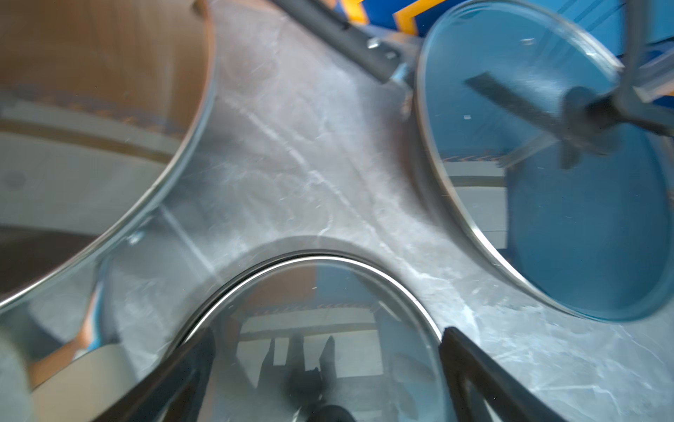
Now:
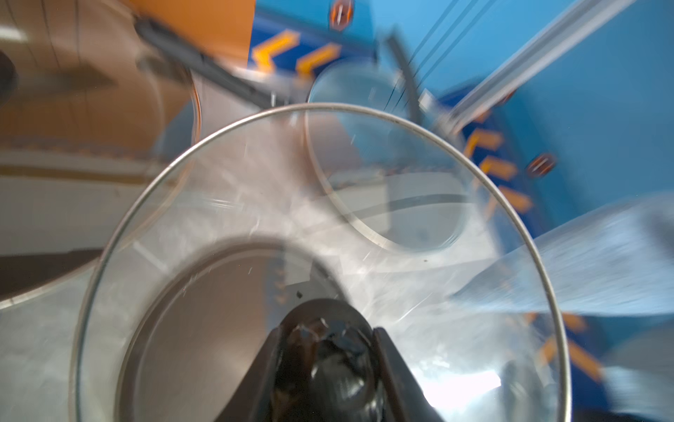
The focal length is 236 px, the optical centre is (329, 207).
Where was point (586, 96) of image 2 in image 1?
out of view
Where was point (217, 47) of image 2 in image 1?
out of view
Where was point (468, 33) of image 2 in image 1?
out of view
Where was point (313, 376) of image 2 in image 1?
moved
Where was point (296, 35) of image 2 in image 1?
out of view
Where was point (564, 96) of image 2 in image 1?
out of view
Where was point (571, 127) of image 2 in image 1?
out of view
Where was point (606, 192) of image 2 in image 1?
out of view
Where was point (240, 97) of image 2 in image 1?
[326, 38]
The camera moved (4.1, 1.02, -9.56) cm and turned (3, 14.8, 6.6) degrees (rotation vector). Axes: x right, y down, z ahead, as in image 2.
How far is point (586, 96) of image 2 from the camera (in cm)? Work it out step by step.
In image 1: out of view, so can't triangulate
Depth ≈ 47.5 cm
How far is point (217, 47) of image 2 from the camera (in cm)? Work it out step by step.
In image 1: out of view, so can't triangulate
Depth ≈ 40.0 cm
